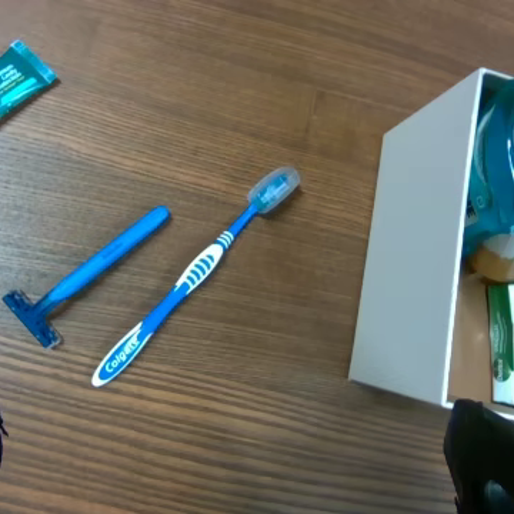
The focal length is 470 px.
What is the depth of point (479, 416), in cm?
8.4
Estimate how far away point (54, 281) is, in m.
0.290
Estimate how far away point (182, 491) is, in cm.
29.1
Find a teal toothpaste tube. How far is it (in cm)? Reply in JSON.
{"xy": [17, 76], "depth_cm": 29.2}
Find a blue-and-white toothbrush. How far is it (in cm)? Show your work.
Position in the image: (277, 184)
Endpoints: (92, 381), (292, 168)
Apparent size = √((292 − 92)² + (381 − 168)²) = 292 px
Real size ≈ 18.7 cm
Depth = focal length × real size / apparent size = 470 × 18.7 / 292 = 30.1 cm
